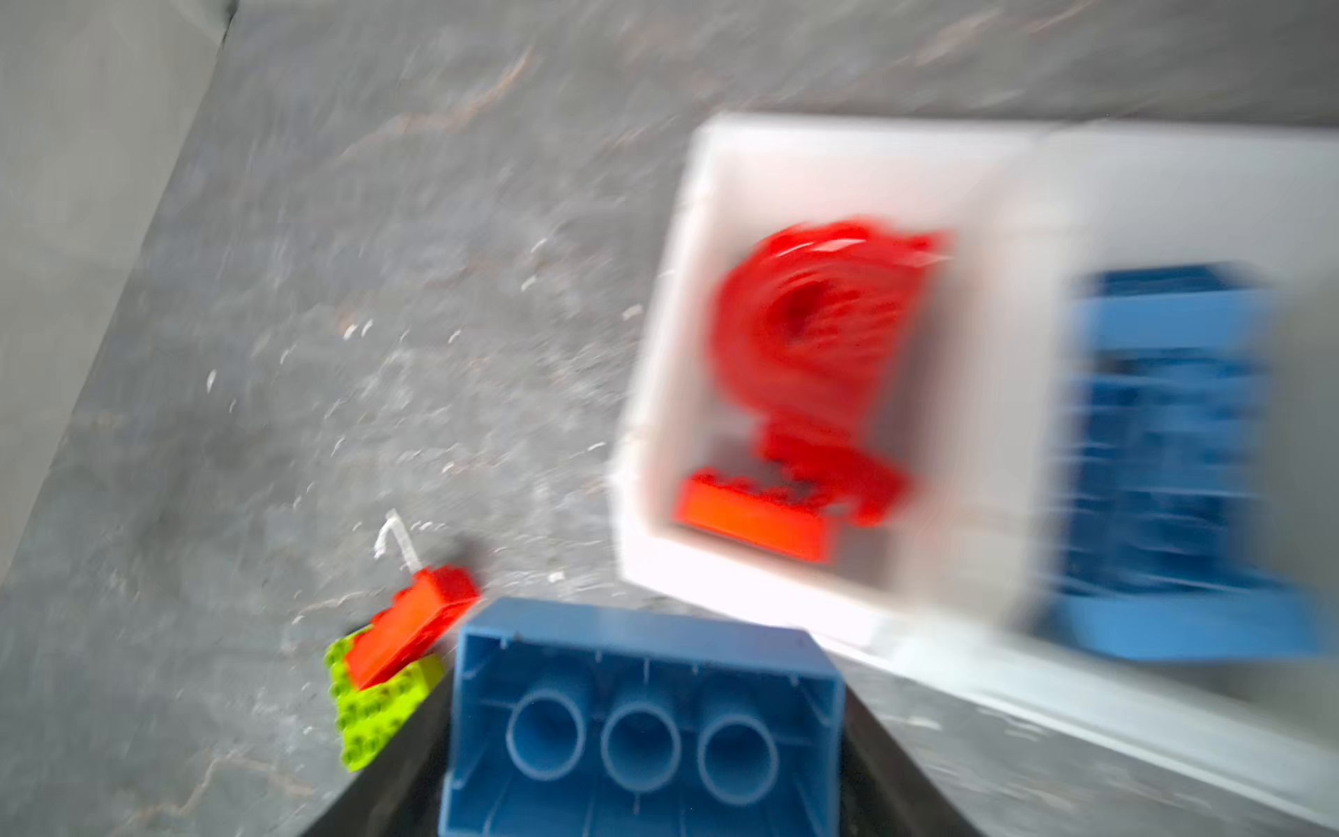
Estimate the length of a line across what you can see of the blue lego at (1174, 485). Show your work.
True size ≈ 13.0 cm
Opposite edges: (1163, 268), (1184, 661)
Size in the image = √((1184 − 1163)² + (661 − 268)²) = 394 px
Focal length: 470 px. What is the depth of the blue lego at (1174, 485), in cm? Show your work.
Distance from the camera = focal length × true size ÷ size in the image = 470 × 13.0 ÷ 394 = 15.5 cm
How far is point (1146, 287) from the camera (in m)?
0.176
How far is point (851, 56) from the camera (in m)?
0.266
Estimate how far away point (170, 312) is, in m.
0.386
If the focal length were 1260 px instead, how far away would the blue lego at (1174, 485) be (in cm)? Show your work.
Distance from the camera = focal length × true size ÷ size in the image = 1260 × 13.0 ÷ 394 = 41.6 cm
